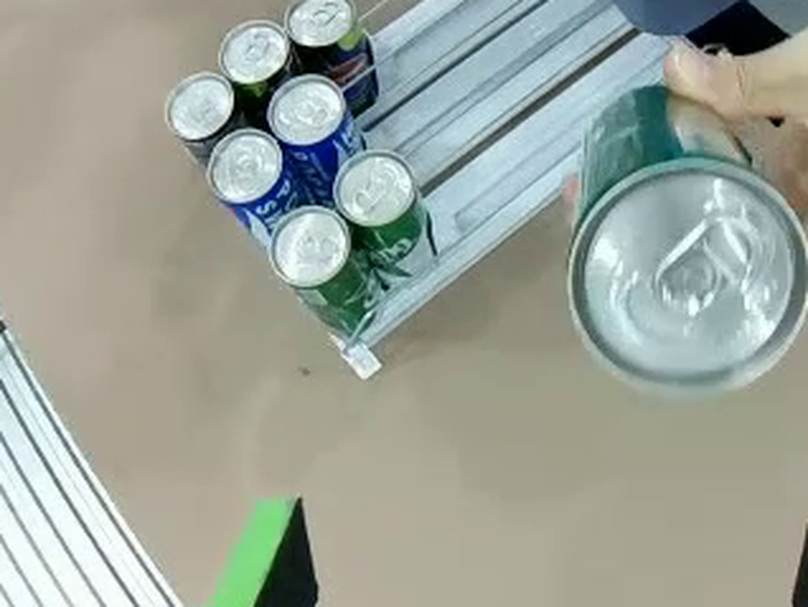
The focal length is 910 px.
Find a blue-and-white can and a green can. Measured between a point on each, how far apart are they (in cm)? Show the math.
Blue-and-white can: pixel (313, 123), depth ≈ 57.4 cm
Green can: pixel (318, 262), depth ≈ 54.7 cm
Offset across the image ≈ 9.1 cm
Depth offset = 57.4 − 54.7 = 2.7 cm
Distance = √(offset across the image² + depth offset²) = √(9.1² + 2.7²) = 9.5 cm
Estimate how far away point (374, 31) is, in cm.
75.6
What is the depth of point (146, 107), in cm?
74.1
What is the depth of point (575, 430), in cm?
65.2
